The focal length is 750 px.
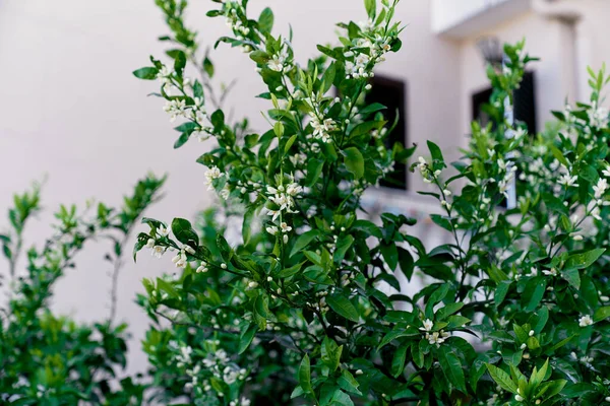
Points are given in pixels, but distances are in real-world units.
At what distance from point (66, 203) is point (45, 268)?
242 cm

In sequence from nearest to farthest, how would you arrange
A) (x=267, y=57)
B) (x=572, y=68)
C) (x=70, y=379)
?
(x=267, y=57) < (x=70, y=379) < (x=572, y=68)

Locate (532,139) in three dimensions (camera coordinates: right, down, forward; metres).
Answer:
(0.96, -0.27, 3.15)

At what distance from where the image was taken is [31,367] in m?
2.74

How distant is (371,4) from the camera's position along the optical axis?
1781mm

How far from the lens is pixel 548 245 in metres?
2.22

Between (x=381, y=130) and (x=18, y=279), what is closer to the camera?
(x=381, y=130)

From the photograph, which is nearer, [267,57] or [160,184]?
[267,57]

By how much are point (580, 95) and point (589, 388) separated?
6928mm

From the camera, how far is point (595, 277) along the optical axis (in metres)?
2.18

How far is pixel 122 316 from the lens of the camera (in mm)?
5285

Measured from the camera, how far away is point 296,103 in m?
1.67

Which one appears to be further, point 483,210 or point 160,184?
point 160,184

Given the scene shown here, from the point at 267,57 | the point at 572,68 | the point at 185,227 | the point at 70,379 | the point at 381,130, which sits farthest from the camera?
the point at 572,68

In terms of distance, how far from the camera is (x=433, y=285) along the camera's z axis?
1778 millimetres

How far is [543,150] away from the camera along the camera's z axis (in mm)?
2506

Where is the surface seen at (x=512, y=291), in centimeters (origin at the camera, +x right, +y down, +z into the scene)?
(49, 21, 176)

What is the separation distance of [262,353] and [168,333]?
0.33m

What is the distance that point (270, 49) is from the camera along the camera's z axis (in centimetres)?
166

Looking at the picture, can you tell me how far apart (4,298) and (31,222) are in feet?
1.94

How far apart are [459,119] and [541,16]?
4.63 feet

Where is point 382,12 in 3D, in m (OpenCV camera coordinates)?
(0.18, -0.44, 1.72)

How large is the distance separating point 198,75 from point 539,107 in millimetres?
3898
